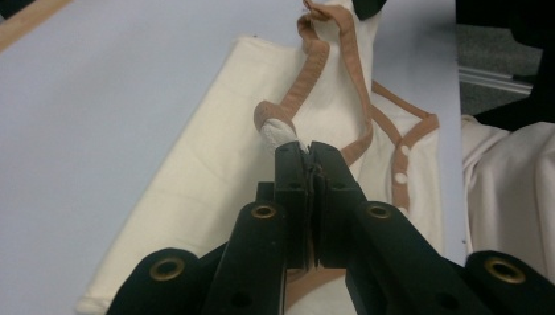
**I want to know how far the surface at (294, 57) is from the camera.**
11.9 inches

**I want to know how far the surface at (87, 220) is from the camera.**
8.3 inches

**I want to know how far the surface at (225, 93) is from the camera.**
11.0 inches

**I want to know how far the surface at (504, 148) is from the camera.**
10.7 inches

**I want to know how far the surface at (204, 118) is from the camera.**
10.3 inches

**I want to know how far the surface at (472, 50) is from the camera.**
49.3 inches

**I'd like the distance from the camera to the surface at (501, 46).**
49.6 inches

